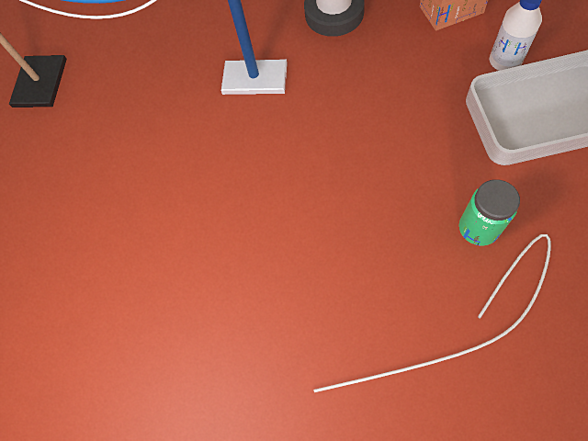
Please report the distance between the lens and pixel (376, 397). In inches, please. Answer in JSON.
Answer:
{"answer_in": 27.3}
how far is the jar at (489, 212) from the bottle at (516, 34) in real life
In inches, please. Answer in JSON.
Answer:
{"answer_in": 13.1}
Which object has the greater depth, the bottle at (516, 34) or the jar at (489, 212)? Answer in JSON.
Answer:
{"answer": "bottle"}
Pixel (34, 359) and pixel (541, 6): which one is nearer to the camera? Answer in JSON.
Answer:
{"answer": "pixel (34, 359)"}
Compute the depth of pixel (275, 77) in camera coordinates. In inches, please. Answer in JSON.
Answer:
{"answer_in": 35.7}
